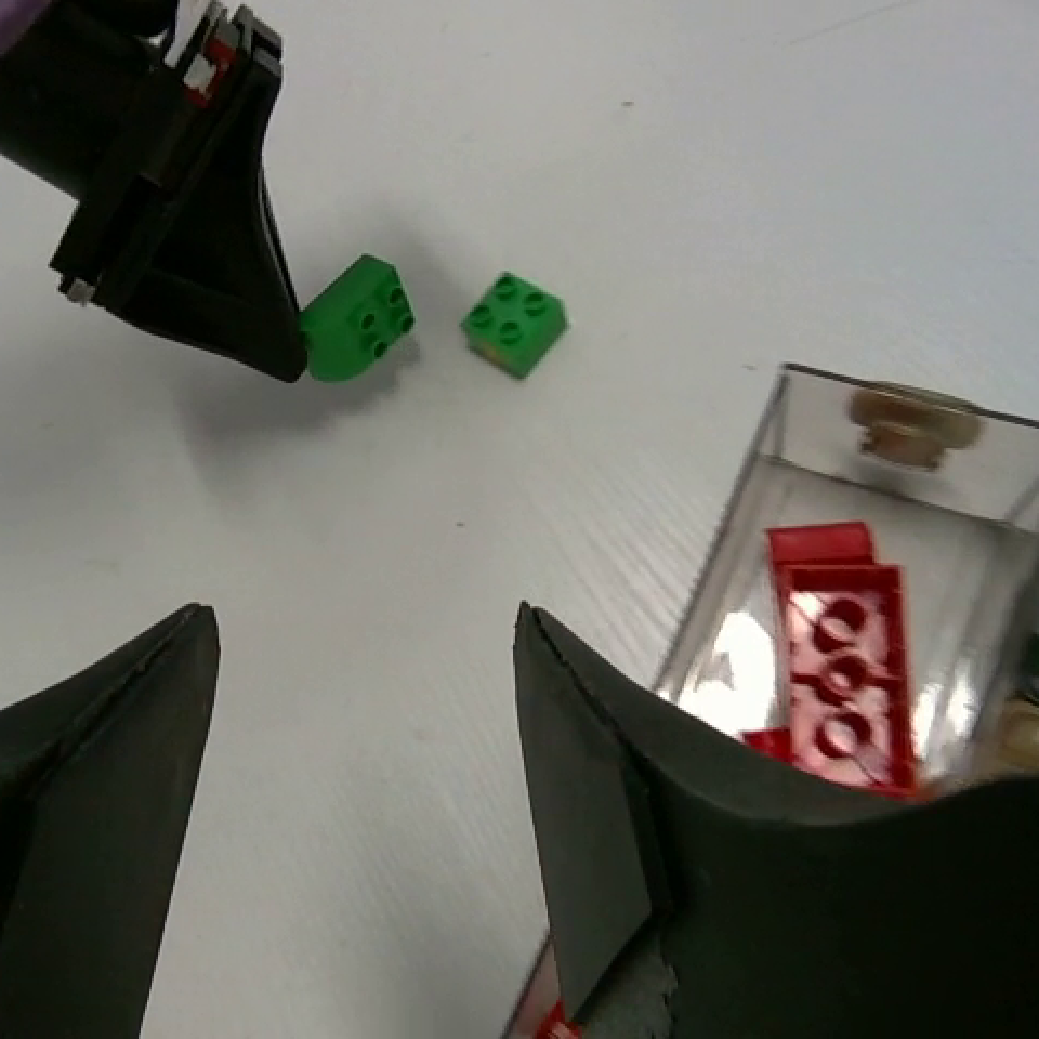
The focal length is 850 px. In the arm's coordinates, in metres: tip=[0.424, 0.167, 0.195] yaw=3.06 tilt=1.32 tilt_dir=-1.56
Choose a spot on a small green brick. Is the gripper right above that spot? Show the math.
Small green brick: at (360, 314)
Going straight down, the gripper lands at: (535, 770)
Offset right in the image ≈ -0.050 m
Offset up in the image ≈ 0.167 m
Image right, in the arm's axes = (cos(yaw), sin(yaw)) = (cos(3.06), sin(3.06)) = (-0.997, 0.082)
Image up, in the arm's axes = (-sin(yaw), cos(yaw)) = (-0.082, -0.997)
Move = offset right × image right + offset up × image up = -0.050 × (-0.997, 0.082) + 0.167 × (-0.082, -0.997) = (0.036, -0.171) m
Target = tip + move = (0.424, 0.167) + (0.036, -0.171) = (0.460, -0.004) m
Distance to move = √(0.036² + (-0.171)²) = 0.175 m
Lined up (within 0.02 m)? 0.175 ≥ 0.02, so no
